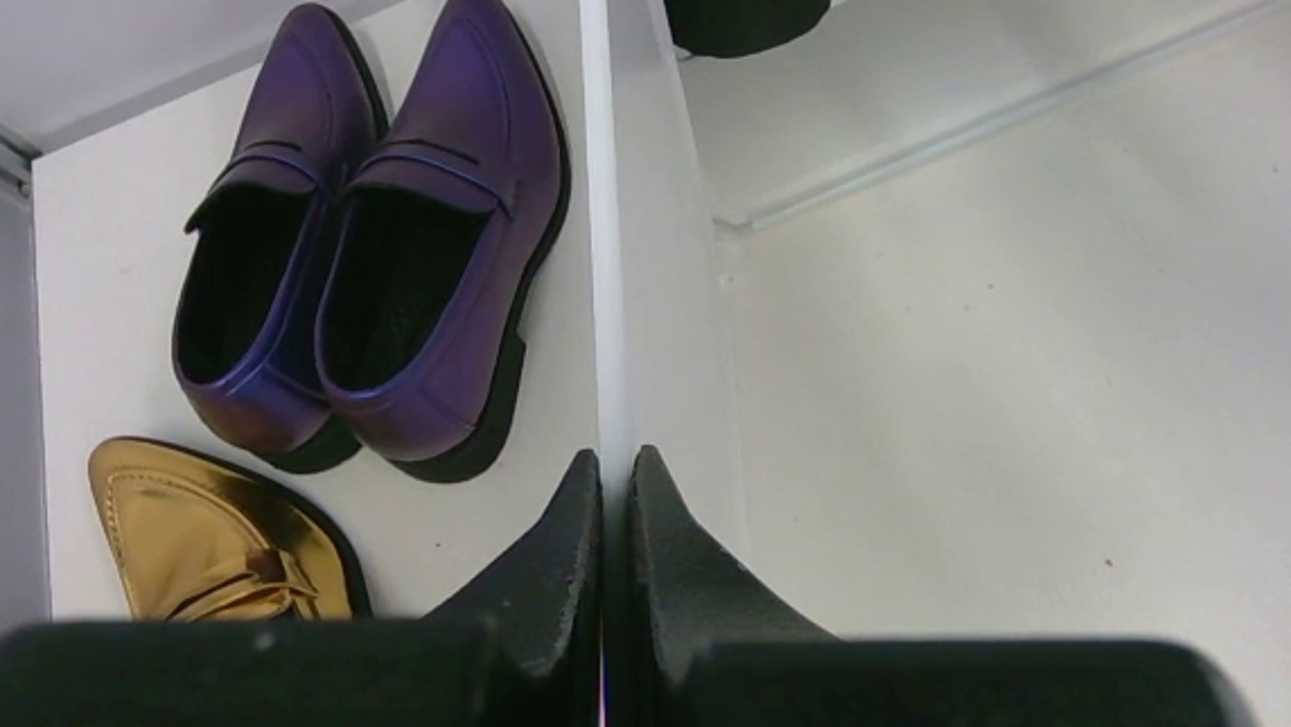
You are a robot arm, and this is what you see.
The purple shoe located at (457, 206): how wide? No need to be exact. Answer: 11 cm.
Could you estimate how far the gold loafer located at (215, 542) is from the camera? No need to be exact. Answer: 44 cm.
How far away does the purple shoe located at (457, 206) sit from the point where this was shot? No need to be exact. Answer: 44 cm.
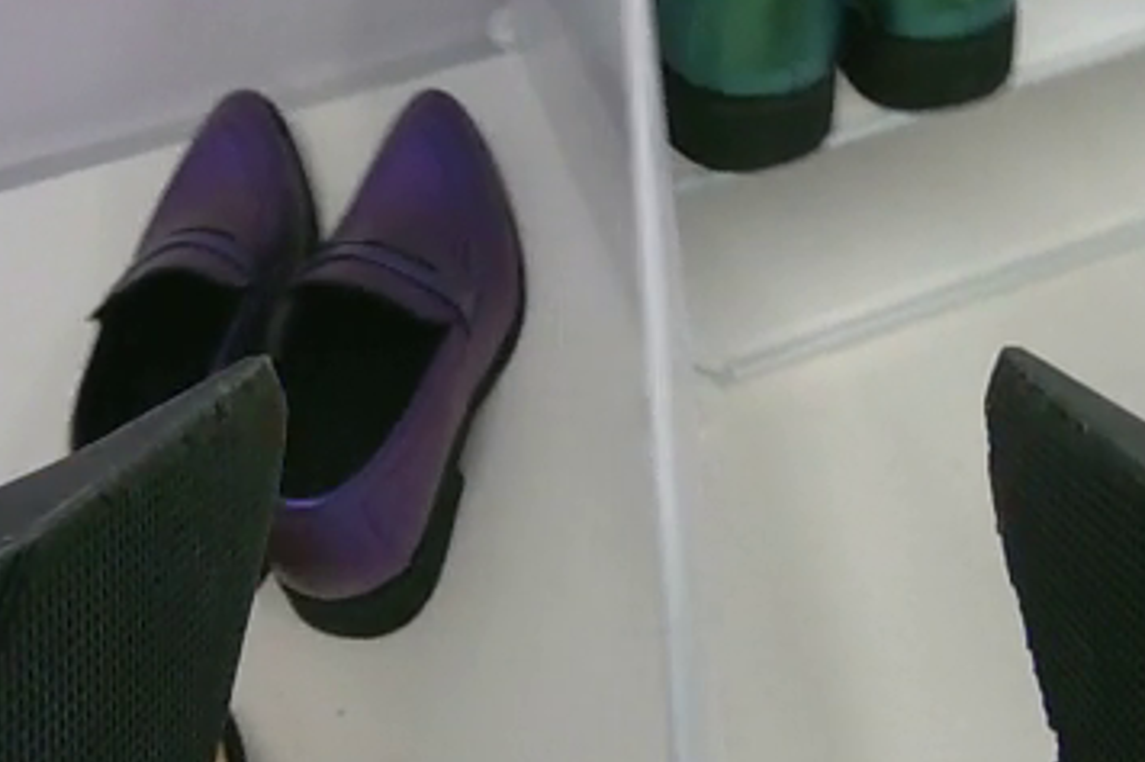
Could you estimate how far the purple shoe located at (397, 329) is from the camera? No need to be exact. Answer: 59 cm.
